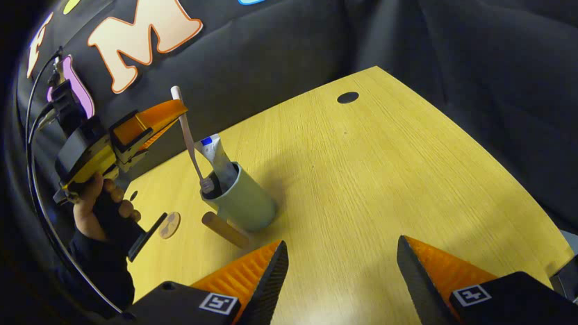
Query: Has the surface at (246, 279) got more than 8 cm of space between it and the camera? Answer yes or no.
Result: Yes
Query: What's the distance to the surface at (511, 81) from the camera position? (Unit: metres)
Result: 0.298 m
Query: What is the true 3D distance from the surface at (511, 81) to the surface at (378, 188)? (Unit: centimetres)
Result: 48.5 cm
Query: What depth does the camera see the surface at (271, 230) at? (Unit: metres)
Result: 0.319 m
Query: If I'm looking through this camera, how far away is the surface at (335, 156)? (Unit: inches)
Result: 14.7 in
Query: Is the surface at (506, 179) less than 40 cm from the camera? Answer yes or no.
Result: Yes
